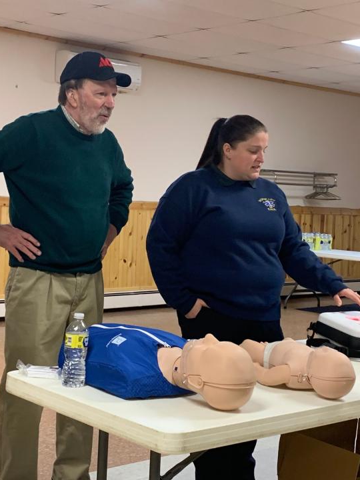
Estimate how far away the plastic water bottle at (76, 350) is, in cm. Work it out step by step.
Edge pixels: (78, 312), (72, 387)
True size: about 19.6 cm
Size in pixels = sqrt((78 - 72)^2 + (387 - 312)^2) = 75 px
Focal length: about 780 px
Depth = focal length * true size / size in pixels = 780 * 19.6 / 75 = 203.8 cm
